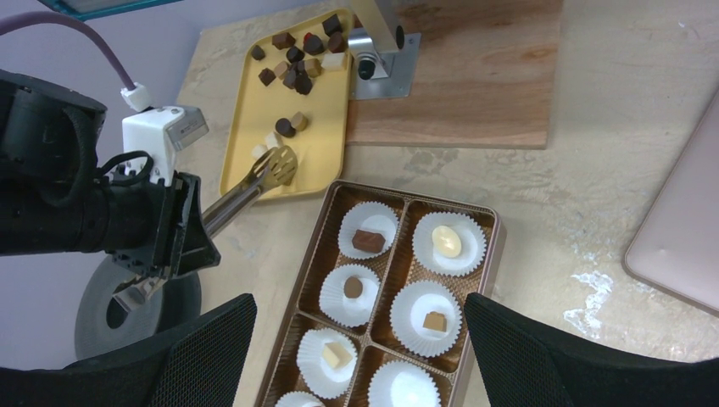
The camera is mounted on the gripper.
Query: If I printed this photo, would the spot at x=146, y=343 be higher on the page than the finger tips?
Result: no
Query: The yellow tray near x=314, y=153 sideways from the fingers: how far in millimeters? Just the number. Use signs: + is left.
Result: 65
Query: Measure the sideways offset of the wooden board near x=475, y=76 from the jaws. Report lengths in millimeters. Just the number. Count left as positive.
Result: -140
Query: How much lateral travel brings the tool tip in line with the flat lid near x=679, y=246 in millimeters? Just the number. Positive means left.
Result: -275
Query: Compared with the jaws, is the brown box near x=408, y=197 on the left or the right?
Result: right
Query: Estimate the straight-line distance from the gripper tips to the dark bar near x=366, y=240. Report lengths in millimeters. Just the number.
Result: 291
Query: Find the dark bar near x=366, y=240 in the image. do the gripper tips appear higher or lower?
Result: lower
